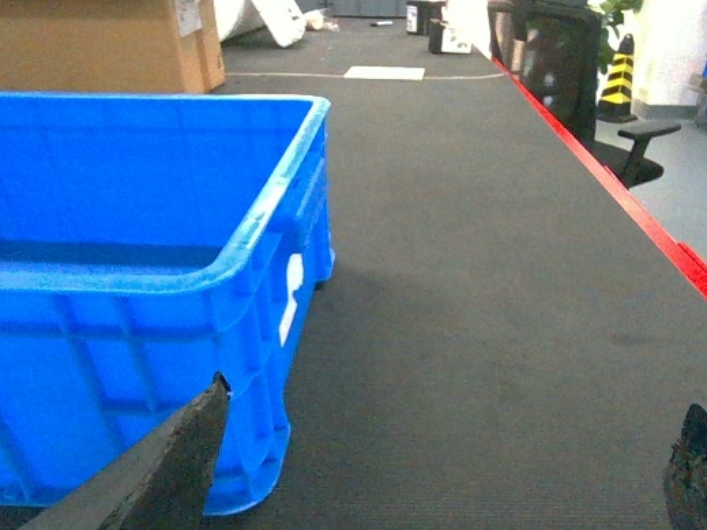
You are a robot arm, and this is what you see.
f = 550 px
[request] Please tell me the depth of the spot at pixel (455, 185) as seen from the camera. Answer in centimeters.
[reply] 79.0 cm
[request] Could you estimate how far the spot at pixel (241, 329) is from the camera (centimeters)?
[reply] 27.4 cm
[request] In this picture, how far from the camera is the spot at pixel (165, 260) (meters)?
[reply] 0.562 m
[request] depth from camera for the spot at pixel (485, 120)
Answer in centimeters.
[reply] 107.8 cm
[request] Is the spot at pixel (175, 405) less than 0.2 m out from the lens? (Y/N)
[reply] N
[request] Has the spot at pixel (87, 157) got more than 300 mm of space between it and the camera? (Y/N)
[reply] Y
